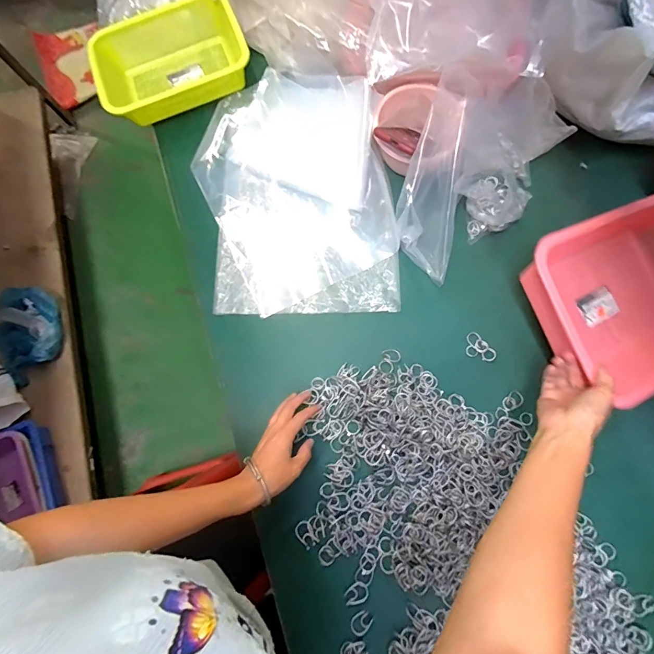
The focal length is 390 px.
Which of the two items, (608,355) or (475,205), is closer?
(608,355)

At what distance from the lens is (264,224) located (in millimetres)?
681

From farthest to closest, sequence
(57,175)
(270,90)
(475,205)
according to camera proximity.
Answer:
(57,175)
(270,90)
(475,205)

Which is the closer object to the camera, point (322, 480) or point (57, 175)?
point (322, 480)

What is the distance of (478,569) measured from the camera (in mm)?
333

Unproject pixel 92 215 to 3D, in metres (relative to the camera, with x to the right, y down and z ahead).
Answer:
(-0.961, -0.463, 1.606)

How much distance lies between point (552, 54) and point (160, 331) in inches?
51.65

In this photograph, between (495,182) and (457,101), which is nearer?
(457,101)

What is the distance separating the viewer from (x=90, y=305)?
1.495 meters

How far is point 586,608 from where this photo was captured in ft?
1.680

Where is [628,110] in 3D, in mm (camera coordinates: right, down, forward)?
(495, -356, 599)

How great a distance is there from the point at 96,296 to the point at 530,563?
1614 millimetres

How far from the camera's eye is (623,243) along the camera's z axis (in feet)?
1.928

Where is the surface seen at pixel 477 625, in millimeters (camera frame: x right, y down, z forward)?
(112, 220, 293)

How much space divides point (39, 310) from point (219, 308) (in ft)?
2.836

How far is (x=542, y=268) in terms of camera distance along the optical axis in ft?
1.556

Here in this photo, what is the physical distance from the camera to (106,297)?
1.503 metres

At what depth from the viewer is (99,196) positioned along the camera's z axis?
159.7 centimetres

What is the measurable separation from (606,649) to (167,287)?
4.713 ft

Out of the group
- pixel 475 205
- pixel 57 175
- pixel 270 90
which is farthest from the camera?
pixel 57 175

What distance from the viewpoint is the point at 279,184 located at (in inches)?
26.98

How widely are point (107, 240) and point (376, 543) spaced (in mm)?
1547

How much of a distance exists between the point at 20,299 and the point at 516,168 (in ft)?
4.418
